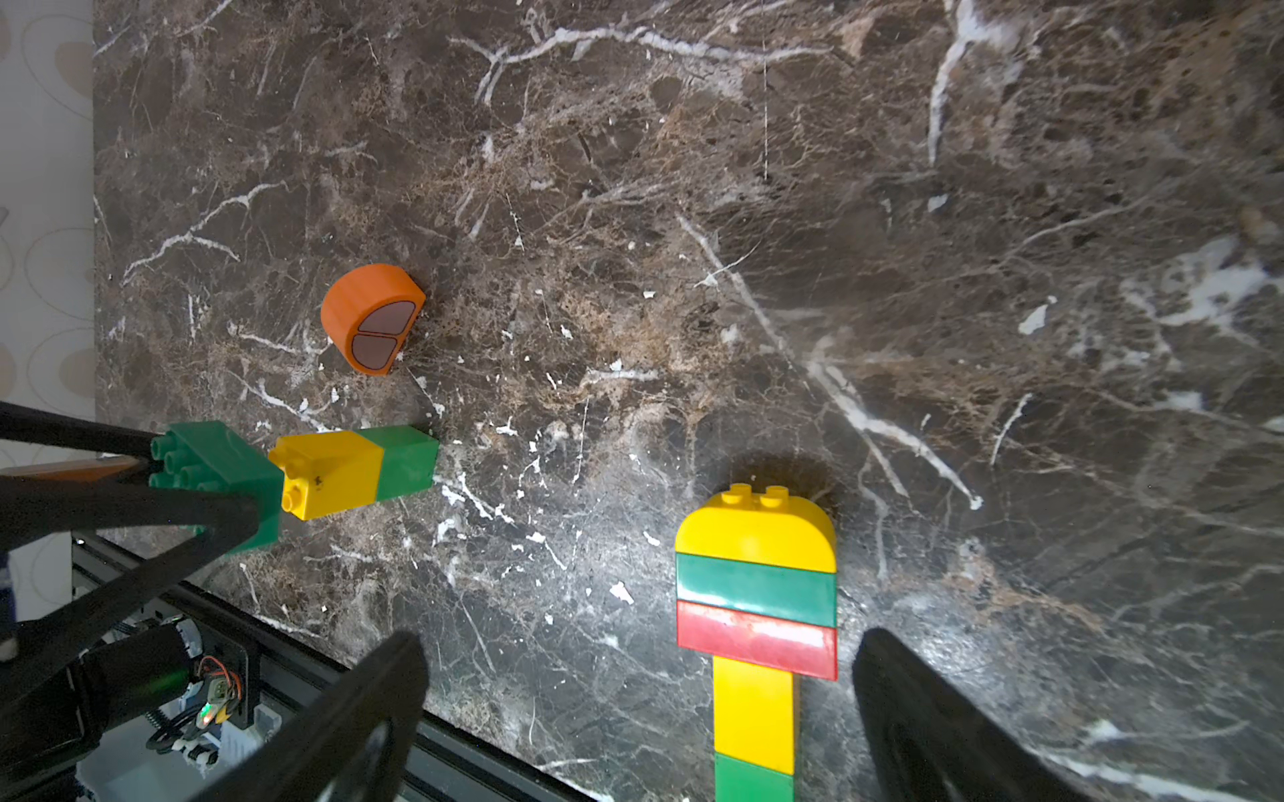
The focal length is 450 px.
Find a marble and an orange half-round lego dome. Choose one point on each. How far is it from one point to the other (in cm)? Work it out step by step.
Marble: pixel (876, 254), depth ≈ 18.7 cm
Orange half-round lego dome: pixel (372, 305), depth ≈ 26.9 cm
Offset across the image ≈ 25.8 cm
Depth offset = 26.9 - 18.7 = 8.2 cm
Total distance = √(offset across the image² + depth offset²) = √(25.8² + 8.2²) = 27.1 cm
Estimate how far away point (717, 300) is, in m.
0.215
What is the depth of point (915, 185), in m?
0.180
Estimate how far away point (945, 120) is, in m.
0.176
